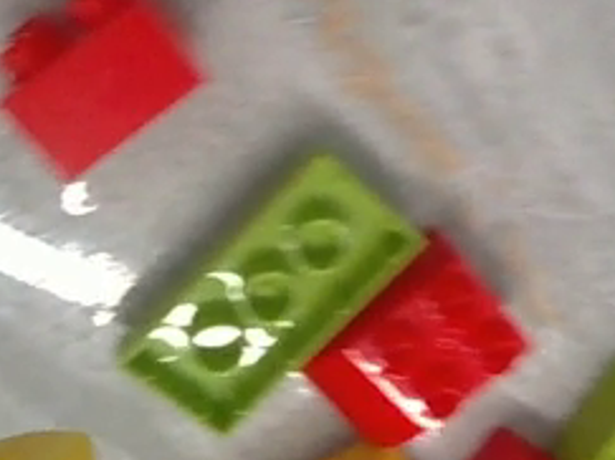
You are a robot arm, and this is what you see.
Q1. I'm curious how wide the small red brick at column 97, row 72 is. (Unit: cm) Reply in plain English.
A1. Looks like 3 cm.

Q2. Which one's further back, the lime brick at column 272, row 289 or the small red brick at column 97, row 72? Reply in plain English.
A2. The lime brick sits farther back.

